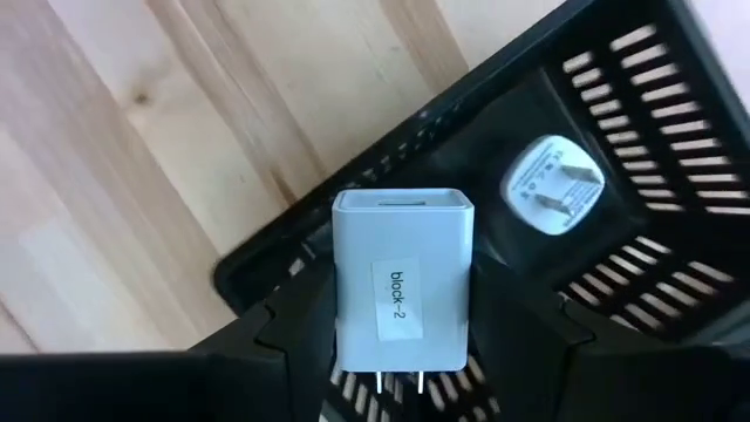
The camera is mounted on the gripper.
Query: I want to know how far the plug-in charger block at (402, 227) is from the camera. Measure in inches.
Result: 3.7
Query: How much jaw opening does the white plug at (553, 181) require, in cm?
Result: 3.0
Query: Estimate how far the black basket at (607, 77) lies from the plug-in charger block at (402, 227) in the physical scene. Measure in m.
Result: 0.102
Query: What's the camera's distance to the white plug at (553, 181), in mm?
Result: 129
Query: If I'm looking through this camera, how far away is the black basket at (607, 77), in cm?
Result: 13.7
